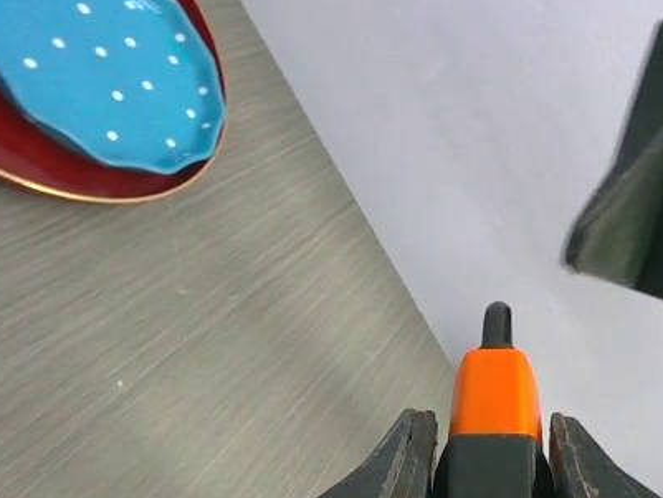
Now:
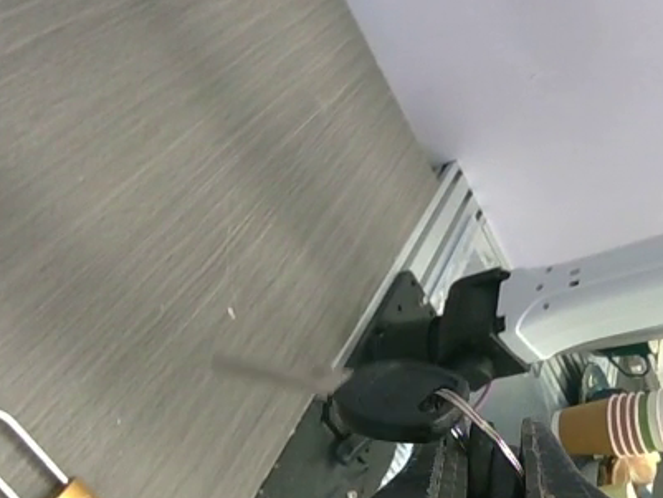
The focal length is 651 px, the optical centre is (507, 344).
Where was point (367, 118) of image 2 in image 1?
[409, 358]
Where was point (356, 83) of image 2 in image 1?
[400, 330]
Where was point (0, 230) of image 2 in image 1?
out of view
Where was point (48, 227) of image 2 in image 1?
out of view
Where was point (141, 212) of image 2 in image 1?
[223, 483]
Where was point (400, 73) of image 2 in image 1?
[438, 313]
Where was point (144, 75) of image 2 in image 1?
[232, 369]
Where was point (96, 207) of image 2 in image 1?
[190, 486]
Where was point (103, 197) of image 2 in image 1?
[196, 477]
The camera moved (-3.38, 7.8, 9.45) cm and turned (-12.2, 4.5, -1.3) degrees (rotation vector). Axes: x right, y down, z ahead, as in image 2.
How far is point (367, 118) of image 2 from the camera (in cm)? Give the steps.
In image 1: (409, 358)
Lens distortion: small
Corrected for the turn = (409, 358) rotated by (12.2, -4.5, 1.3) degrees = (355, 214)
Parallax in y = 214 − 118 = 96 px
Pixels from centre = 214 − 344 = -130 px
Depth = (focal length × move down − pixels from centre × move ahead) ÷ parallax = (651 × 7.8 − (-130) × 9.45) ÷ 96 = (5077.8 − (-1228.5)) ÷ 96 = 6306.3 ÷ 96 = 65.7 cm
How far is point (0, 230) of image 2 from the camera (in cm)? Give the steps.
In image 1: out of view, so can't triangulate
Depth by eye ≈ 32.6 cm
